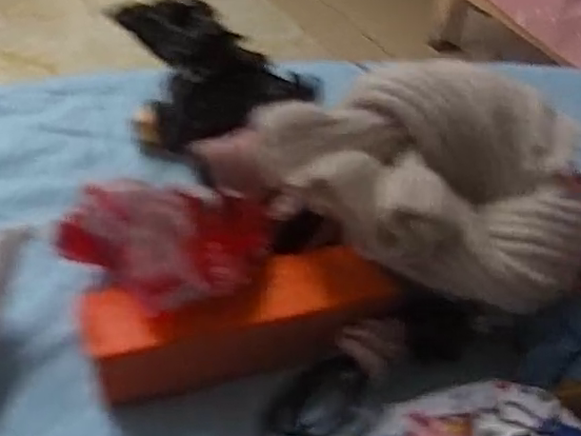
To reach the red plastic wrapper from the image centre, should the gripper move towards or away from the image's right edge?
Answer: Away from
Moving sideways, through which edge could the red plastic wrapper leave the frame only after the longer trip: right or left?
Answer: Right
